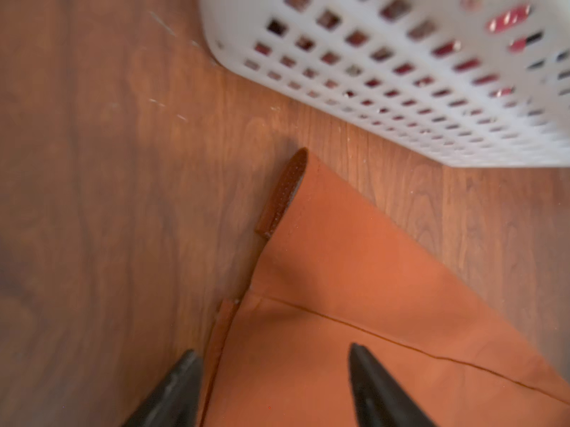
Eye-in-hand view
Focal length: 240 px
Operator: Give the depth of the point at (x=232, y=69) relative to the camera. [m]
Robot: Somewhere near 0.110 m.
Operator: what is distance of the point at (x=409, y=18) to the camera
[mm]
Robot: Maybe 68 mm.
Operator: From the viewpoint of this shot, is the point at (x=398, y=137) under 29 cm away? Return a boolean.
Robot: true
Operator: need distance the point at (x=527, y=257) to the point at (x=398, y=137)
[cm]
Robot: Best guess: 21.6 cm.
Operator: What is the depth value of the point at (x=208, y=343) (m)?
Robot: It's 0.104 m away.
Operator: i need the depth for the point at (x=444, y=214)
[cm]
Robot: It's roughly 19.2 cm from the lens.
